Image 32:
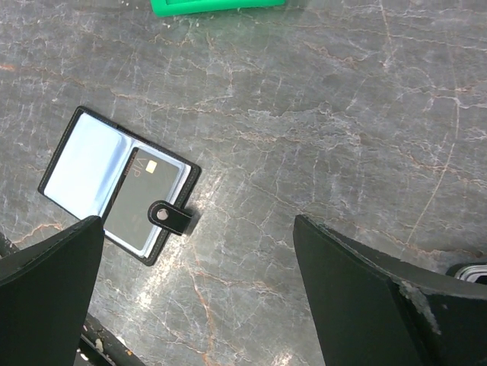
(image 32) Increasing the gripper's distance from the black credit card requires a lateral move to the right.
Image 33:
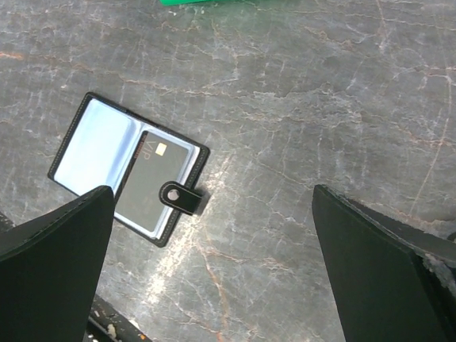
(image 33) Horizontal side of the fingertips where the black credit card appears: left
